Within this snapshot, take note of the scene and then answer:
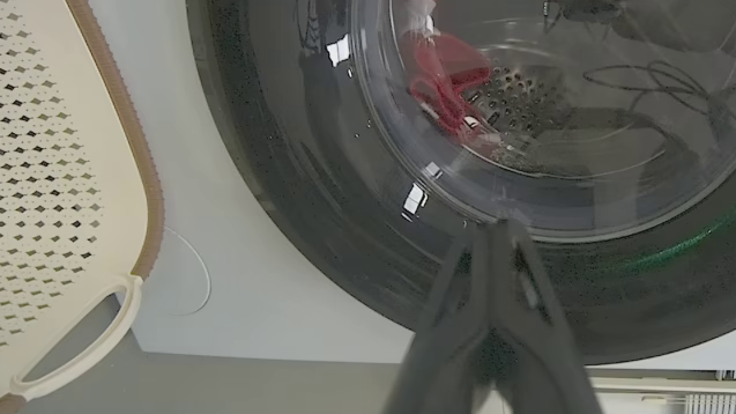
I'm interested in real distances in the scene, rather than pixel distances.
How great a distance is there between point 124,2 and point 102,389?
14.69 inches

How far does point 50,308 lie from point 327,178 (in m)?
0.204

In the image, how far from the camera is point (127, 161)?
0.467 m

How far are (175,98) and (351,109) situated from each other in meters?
0.144

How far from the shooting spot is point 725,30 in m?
0.322

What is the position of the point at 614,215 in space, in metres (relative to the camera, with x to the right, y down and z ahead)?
(0.183, 0.010, 0.402)

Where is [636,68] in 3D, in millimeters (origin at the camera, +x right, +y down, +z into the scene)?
(193, -99, 376)

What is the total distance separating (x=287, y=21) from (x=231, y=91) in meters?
0.061

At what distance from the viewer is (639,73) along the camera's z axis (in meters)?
0.376

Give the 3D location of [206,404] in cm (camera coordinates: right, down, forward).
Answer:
(-18.8, 23.6, 77.2)

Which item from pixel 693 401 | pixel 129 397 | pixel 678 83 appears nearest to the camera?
pixel 678 83

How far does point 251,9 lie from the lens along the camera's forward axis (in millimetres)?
361

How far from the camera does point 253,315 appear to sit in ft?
1.826

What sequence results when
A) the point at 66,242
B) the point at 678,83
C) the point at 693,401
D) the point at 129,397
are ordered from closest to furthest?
1. the point at 678,83
2. the point at 66,242
3. the point at 129,397
4. the point at 693,401

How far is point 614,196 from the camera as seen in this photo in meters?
0.406

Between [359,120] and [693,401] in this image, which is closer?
[359,120]

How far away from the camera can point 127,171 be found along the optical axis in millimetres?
470

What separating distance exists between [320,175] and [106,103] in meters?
0.167

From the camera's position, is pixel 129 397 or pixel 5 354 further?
pixel 129 397

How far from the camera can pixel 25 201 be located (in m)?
0.495

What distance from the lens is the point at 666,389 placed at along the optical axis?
1382 mm

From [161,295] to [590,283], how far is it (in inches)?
15.33

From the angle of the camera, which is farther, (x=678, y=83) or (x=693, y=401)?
(x=693, y=401)
